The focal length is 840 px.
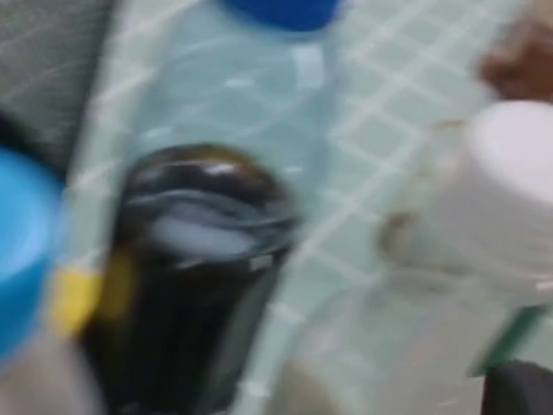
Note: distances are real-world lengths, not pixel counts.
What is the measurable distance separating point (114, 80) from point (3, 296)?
0.424 meters

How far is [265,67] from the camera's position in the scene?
24.7cm

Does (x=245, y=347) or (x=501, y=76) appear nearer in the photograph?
(x=245, y=347)

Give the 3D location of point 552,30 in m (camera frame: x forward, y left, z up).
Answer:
(0.372, -0.116, 0.075)

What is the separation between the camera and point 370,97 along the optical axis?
1.825 feet

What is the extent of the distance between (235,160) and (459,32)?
0.418 metres

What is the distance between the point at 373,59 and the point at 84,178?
0.238 metres

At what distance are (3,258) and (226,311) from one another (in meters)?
0.187

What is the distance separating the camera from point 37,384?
12.1cm

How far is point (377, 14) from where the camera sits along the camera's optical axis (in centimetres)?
63.6

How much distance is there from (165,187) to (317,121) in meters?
0.054

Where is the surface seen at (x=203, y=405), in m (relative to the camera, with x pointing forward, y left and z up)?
(0.329, 0.029, -0.078)

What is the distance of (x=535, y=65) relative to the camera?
1.243 feet

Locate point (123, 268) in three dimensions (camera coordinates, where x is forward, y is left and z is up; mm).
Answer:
(291, 53, -21)

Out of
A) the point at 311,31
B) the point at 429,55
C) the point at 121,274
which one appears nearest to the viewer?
the point at 311,31

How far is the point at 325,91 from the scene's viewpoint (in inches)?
10.08

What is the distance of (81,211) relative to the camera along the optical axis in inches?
16.83

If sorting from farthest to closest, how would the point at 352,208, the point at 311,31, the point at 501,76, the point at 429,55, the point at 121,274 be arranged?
the point at 429,55 > the point at 352,208 > the point at 501,76 > the point at 121,274 > the point at 311,31

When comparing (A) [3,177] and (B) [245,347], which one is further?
(B) [245,347]

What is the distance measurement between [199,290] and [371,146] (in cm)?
25.9

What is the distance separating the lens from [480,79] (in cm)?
39.9

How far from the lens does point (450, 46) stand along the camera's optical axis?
62.3 centimetres

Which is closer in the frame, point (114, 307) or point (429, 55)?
point (114, 307)
